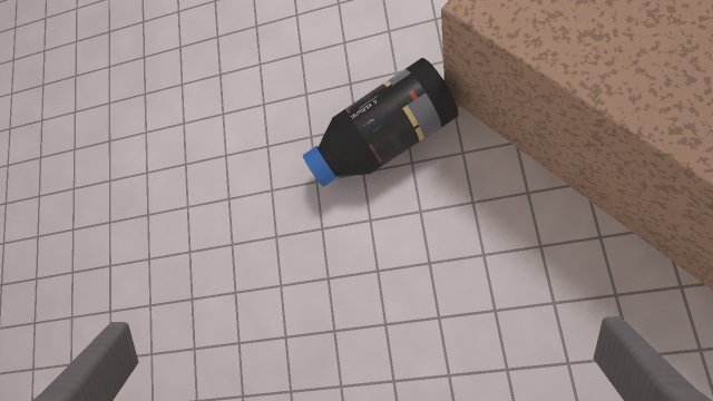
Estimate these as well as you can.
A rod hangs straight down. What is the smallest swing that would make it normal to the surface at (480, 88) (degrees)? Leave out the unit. 90
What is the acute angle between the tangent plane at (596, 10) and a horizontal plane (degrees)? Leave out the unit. 0
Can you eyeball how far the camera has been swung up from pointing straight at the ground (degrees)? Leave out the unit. 17
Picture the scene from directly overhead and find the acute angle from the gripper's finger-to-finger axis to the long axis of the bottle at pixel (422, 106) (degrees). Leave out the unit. 30
